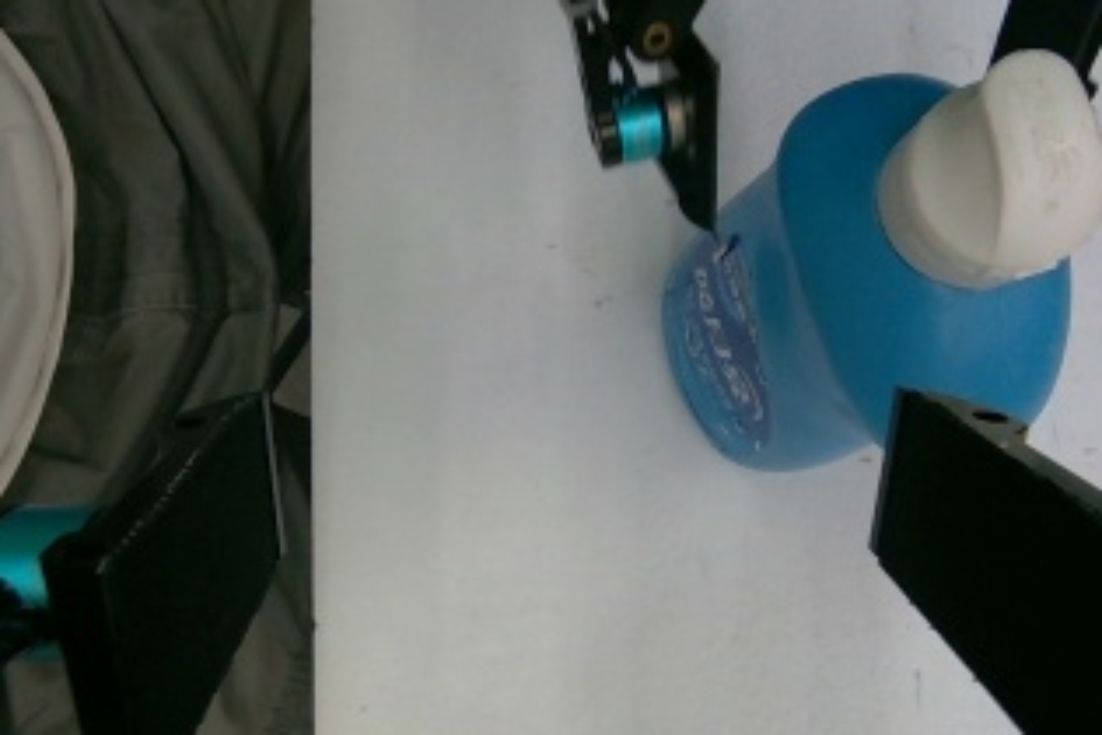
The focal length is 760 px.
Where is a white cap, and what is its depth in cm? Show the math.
Position in the image: (995, 183)
Edges: (944, 99), (1055, 261)
Span in pixels = √((1055 − 944)² + (261 − 99)²) = 196 px
Physical span ≈ 3.2 cm
Distance = focal length × physical span / span in pixels = 760 × 3.2 / 196 = 12.4 cm
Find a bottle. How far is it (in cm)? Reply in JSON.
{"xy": [876, 281], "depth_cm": 14.7}
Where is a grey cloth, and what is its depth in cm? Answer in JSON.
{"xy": [166, 50], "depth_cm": 34.7}
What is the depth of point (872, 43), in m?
0.323
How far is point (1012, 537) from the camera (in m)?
0.077
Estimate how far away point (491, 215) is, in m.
0.324
